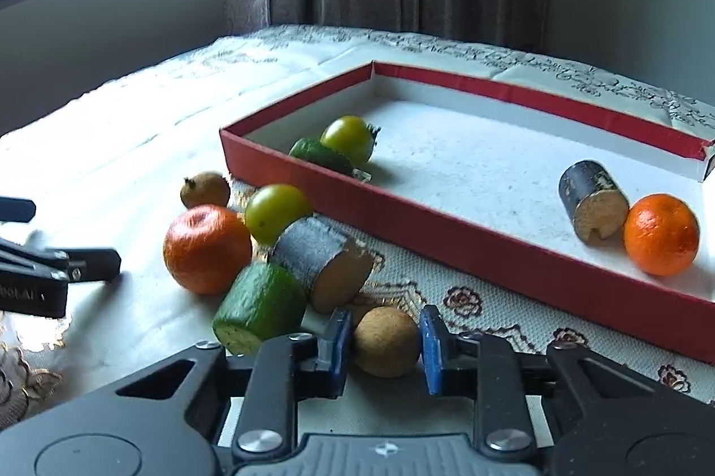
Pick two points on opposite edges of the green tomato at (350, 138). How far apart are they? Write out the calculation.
Real size ≈ 3.2 cm
Opposite edges: (329, 125), (372, 151)
Size in the image = sqrt((372 - 329)^2 + (151 - 125)^2) = 50 px
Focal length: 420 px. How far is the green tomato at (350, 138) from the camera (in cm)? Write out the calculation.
Distance = focal length * real size / size in the image = 420 * 3.2 / 50 = 26.9 cm
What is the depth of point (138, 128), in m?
0.36
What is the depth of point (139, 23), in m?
0.76
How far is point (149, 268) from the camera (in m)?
0.20
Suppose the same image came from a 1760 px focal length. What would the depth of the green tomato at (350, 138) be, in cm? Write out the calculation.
Distance = focal length * real size / size in the image = 1760 * 3.2 / 50 = 112.6 cm
